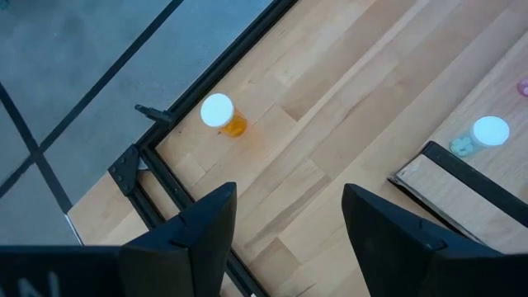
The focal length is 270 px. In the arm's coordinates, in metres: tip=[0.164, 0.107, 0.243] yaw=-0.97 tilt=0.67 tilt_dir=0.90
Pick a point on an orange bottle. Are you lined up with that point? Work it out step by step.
Orange bottle: pixel (223, 118)
Where the gripper would land if lowered straight down: (319, 218)
Gap right in the picture ≈ -0.112 m
Gap up in the picture ≈ 0.125 m
Picture right, in the arm's axes = (cos(yaw), sin(yaw)) = (cos(-0.97), sin(-0.97)) = (0.565, -0.825)
Picture up, in the arm's axes = (-sin(yaw), cos(yaw)) = (0.825, 0.565)
Move = gap right * picture right + gap up * picture up = -0.112 * (0.565, -0.825) + 0.125 * (0.825, 0.565) = (0.040, 0.163) m
Target = tip + move = (0.164, 0.107) + (0.040, 0.163) = (0.204, 0.270) m
Distance to move = sqrt(0.040^2 + 0.163^2) = 0.168 m
Lined up (within 0.02 m)? 0.168 >= 0.02, so no
